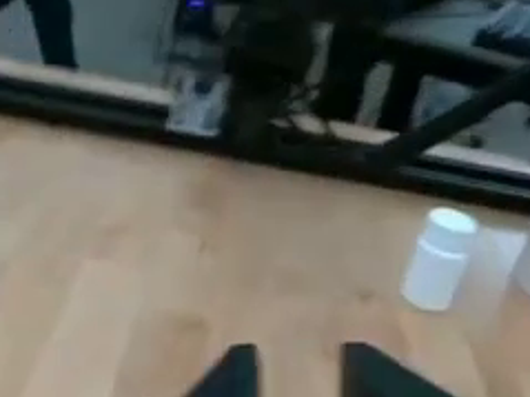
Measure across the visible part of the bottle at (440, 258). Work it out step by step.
Physical size ≈ 8.1 cm
Edges: (421, 309), (458, 211)
Size in the image = √((458 - 421)² + (309 - 211)²) = 105 px
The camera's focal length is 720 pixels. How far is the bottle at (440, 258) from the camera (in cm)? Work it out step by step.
Distance from the camera = focal length × physical size / size in the image = 720 × 8.1 / 105 = 55.5 cm
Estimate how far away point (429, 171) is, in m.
0.78
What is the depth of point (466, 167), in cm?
81.3
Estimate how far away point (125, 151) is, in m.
0.73
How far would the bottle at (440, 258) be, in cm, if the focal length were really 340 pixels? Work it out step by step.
Distance from the camera = focal length × physical size / size in the image = 340 × 8.1 / 105 = 26.2 cm
